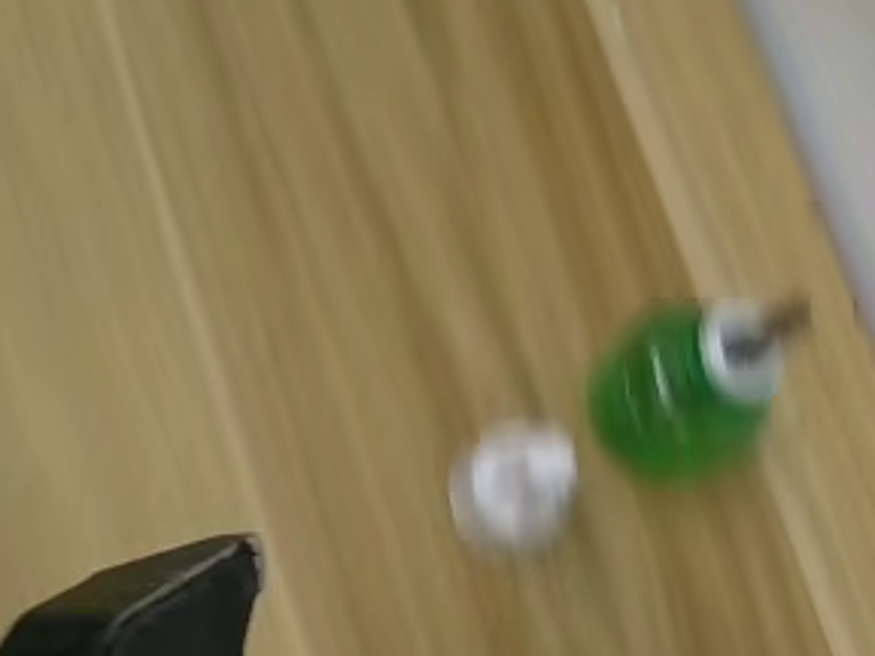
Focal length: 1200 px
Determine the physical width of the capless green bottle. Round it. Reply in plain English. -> Just about 0.05m.
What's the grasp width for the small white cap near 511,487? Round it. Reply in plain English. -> Around 0.03m, I'd say.
